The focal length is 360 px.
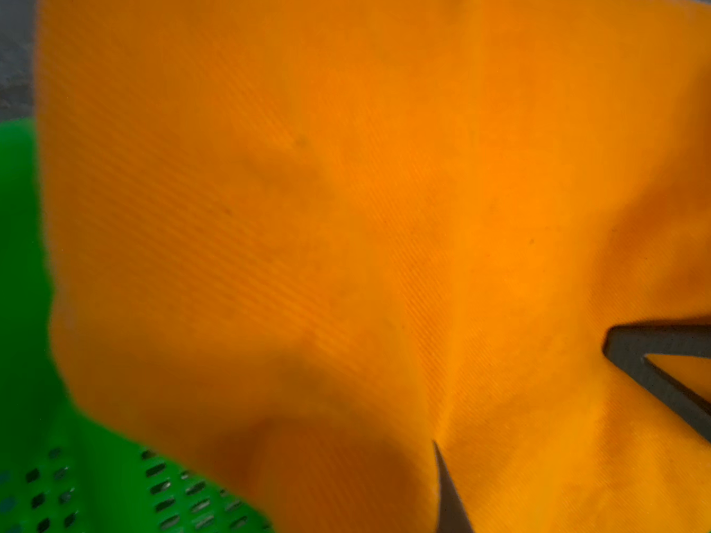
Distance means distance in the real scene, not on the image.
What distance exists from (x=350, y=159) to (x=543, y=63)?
0.254 feet

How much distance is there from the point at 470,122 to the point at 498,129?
1.4 centimetres

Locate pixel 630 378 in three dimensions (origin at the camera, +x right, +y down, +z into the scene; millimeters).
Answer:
(117, 44, 148)

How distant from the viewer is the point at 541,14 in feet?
0.344

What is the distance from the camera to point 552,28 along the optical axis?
10.7 cm

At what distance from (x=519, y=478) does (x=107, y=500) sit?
14.5cm

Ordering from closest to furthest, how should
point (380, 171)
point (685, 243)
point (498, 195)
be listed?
point (380, 171) → point (498, 195) → point (685, 243)

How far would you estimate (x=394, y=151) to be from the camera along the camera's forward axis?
8.6cm

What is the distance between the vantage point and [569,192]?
12.2 cm

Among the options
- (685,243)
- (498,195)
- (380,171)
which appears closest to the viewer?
(380,171)

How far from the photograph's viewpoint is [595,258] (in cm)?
13.5

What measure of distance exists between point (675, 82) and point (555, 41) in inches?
2.35

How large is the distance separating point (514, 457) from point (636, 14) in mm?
152

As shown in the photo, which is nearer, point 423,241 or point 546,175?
point 423,241

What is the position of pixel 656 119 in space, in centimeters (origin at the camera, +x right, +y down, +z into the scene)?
(11.3, -5.1, 12.8)

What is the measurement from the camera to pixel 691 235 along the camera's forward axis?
0.450 feet

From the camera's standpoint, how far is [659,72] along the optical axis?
12.4cm

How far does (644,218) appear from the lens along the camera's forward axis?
136 mm

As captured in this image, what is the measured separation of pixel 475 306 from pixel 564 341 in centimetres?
4.9

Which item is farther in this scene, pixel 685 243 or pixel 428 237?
pixel 685 243

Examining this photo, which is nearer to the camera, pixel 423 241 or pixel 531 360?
pixel 423 241

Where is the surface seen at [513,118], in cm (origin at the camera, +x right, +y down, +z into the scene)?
(4.9, -4.3, 10.8)

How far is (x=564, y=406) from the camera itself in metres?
0.136
